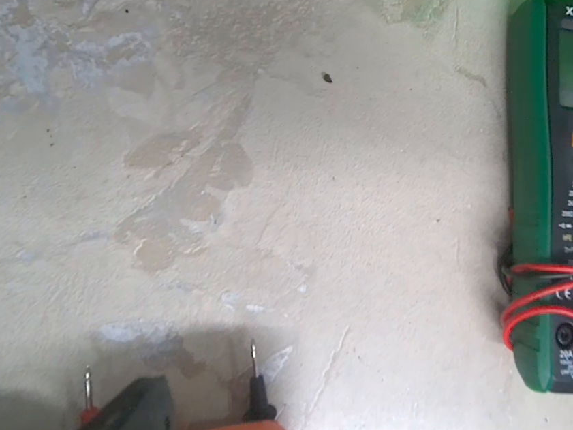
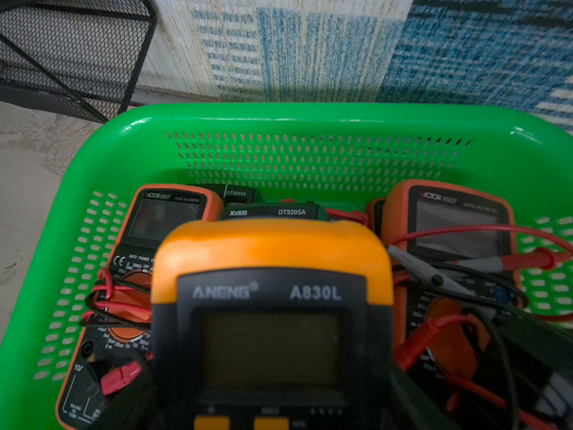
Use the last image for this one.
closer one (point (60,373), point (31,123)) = point (60,373)
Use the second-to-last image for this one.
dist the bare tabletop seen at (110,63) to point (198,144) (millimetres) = 44
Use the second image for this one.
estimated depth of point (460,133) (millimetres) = 186
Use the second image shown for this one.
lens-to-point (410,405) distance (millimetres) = 66
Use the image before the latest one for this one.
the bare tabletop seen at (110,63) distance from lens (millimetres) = 194
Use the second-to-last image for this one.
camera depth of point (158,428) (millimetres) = 104
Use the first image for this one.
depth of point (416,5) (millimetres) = 200
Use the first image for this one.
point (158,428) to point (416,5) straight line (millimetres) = 182
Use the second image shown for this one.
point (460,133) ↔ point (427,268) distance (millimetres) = 107
